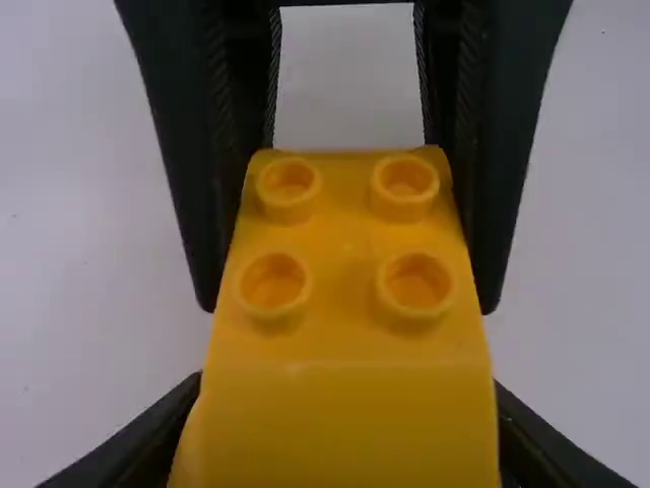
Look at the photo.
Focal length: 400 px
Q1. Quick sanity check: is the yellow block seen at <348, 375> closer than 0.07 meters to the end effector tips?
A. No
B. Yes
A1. B

